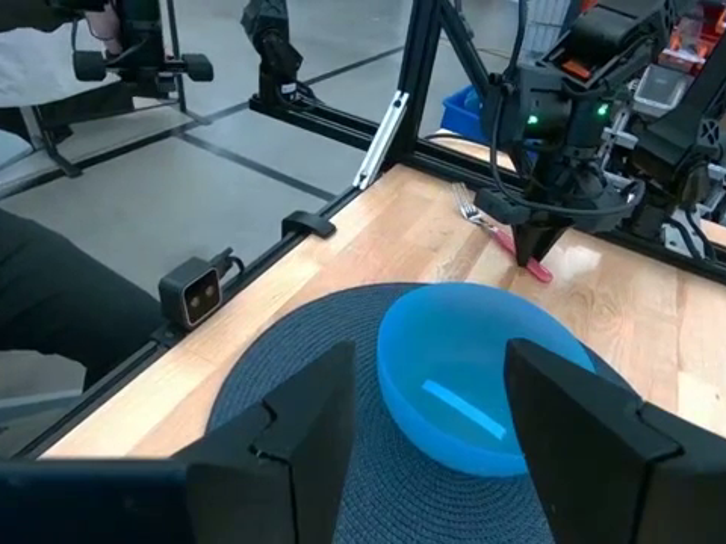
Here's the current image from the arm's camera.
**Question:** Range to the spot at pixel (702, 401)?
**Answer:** Close to 44.9 cm.

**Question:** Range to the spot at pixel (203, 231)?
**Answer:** Close to 193.8 cm.

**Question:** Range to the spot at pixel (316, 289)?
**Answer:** Close to 50.5 cm.

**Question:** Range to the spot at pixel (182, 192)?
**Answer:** Close to 214.3 cm.

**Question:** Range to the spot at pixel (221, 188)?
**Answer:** Close to 220.5 cm.

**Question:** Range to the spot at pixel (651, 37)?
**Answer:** Close to 43.2 cm.

